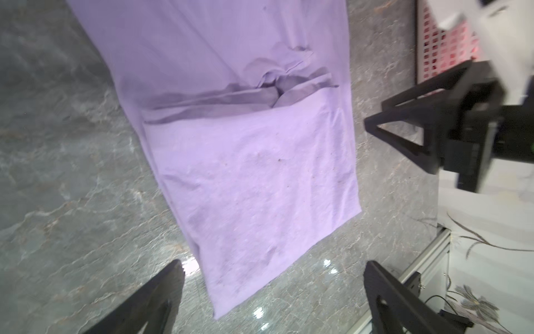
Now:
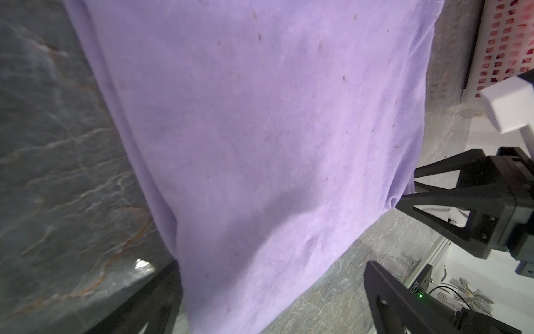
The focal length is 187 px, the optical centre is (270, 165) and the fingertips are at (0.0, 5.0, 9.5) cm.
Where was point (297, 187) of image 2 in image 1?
[257, 224]
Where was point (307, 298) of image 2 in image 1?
[276, 294]
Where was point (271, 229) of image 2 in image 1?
[243, 247]
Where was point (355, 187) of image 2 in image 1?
[301, 215]
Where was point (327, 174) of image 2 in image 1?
[275, 213]
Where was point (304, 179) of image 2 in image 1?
[260, 219]
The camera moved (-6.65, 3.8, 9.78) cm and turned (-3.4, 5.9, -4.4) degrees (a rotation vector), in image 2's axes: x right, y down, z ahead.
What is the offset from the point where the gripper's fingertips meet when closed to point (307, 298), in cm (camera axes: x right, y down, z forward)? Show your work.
Same point in image 1: (276, 294)
Lens distortion: small
Without the rotation = (276, 294) rotated by (3.4, -5.9, 4.4) degrees = (248, 278)
Parallax in x = 248 - 307 = -59 px
Pixels from centre = 248 - 270 = -22 px
Depth = (focal length * move right - pixels from centre * move ahead) / parallax = (187 * (-6.65) - (-22) * 9.78) / (-59) = (-1243.55 - (-215.16)) / (-59) = -1028.39 / (-59) = 17.4 cm
Right of the camera ≈ 3.4 cm
Down from the camera ≈ 11.7 cm
From the fingertips = (right, down, depth) - fingertips = (3.4, 11.7, 17.4) - (0.0, 5.0, 9.5) = (3.4, 6.7, 7.9) cm
If I closed now, would that point be between the fingertips? no
